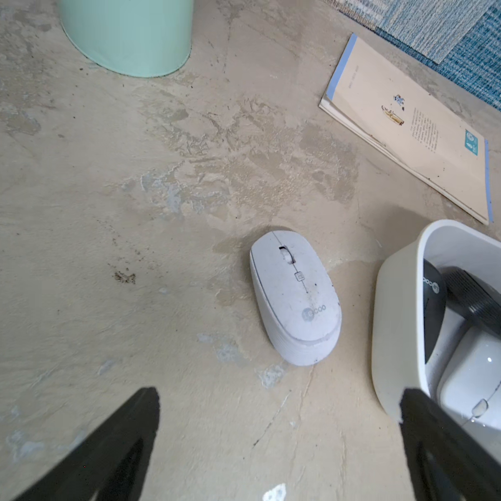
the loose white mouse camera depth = 0.198 m.
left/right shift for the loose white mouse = 0.007 m right.
